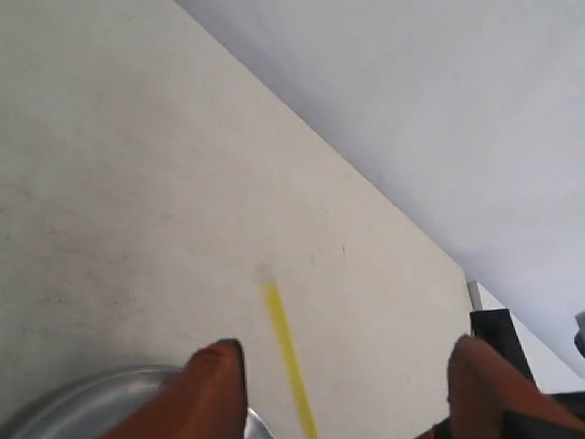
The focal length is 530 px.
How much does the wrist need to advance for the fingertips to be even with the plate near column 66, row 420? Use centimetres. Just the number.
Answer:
13.1
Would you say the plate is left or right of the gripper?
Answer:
left
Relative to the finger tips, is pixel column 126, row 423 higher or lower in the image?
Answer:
lower
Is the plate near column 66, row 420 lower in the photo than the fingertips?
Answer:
yes
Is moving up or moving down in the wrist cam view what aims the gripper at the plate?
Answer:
down
